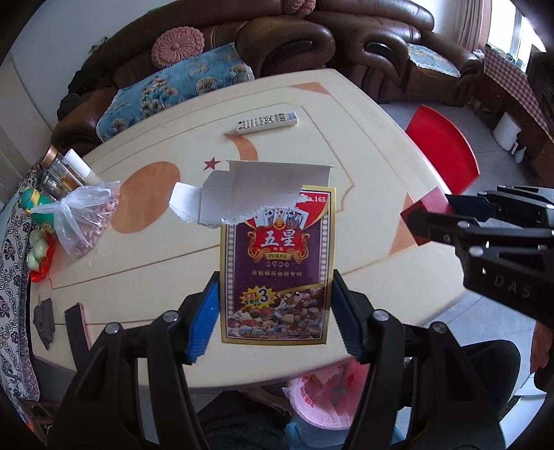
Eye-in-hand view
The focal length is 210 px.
depth reading for the point at x=340, y=287 (inches): 3.8
the point at x=170, y=211 camera range (inches): 15.0
the point at x=247, y=61 ↔ the point at x=277, y=287 distance (inches): 45.9
the point at x=243, y=59 camera range (inches): 34.3
camera depth of the point at x=247, y=61 (inches): 34.1
